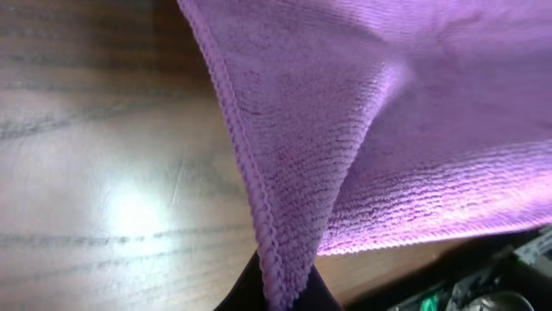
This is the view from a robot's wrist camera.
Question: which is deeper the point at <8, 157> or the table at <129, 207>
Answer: Probably the table at <129, 207>.

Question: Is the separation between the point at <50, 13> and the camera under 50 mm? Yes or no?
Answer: No.

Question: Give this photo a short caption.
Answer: Purple cloth over a wooden surface

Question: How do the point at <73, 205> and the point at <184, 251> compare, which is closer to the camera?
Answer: The point at <73, 205> sits closer.

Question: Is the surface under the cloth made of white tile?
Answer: No, it looks like brown wood.

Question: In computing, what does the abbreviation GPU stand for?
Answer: Graphics processing unit

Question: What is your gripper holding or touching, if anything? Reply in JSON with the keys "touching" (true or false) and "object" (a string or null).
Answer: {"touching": true, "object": "purple cloth"}

